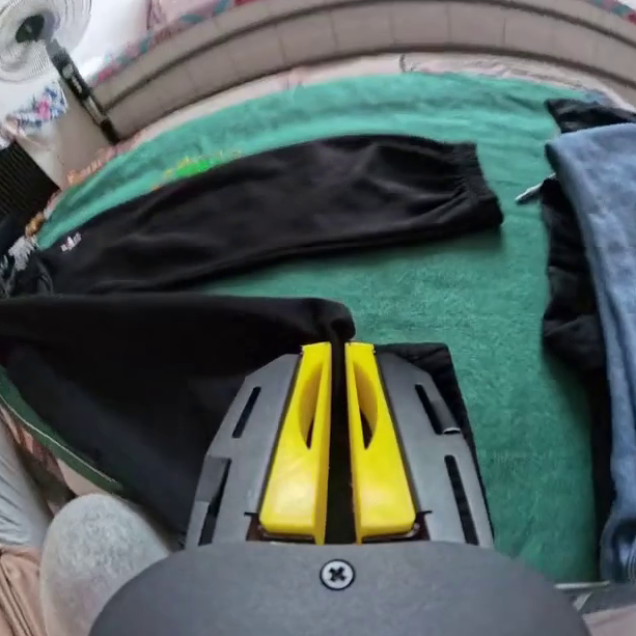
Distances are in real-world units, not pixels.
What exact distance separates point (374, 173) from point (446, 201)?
0.10 metres

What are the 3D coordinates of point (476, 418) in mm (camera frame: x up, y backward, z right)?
(-74, -186, 120)

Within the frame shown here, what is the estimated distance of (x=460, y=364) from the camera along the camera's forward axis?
21.0 cm

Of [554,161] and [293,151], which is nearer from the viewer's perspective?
[554,161]

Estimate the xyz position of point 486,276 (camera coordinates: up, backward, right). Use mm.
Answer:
(43, -240, 156)

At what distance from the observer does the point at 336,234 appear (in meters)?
0.31

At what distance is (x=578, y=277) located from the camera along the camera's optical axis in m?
0.20

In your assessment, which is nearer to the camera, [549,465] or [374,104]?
[549,465]

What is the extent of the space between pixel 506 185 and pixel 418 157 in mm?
116

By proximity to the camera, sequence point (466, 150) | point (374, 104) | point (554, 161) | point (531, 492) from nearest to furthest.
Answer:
point (531, 492) < point (554, 161) < point (466, 150) < point (374, 104)

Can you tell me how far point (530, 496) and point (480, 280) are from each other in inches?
7.47

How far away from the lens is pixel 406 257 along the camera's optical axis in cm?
27.5

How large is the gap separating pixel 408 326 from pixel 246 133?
0.55 meters

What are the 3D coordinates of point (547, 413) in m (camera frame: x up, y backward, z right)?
(-0.069, -0.169, 0.177)

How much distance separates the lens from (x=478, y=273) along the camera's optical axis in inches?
9.60

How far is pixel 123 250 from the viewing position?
0.44 m

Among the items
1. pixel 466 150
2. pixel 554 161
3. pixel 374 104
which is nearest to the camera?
pixel 554 161

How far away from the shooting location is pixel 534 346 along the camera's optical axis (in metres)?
0.20

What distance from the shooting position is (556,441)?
155 millimetres

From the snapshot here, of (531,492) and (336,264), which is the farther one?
(336,264)

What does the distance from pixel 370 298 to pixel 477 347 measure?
0.10 meters

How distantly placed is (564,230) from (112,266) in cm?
65.2

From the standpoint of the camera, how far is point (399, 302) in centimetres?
25.4
